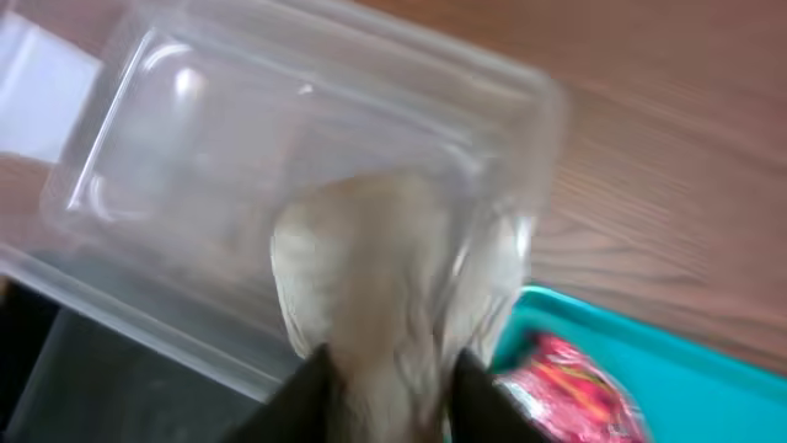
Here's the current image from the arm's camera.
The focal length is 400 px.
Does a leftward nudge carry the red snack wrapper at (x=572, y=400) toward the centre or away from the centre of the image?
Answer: toward the centre
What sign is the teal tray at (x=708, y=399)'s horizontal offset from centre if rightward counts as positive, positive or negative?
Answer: positive
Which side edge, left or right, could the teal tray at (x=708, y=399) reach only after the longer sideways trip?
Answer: left
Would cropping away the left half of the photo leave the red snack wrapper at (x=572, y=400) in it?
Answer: yes
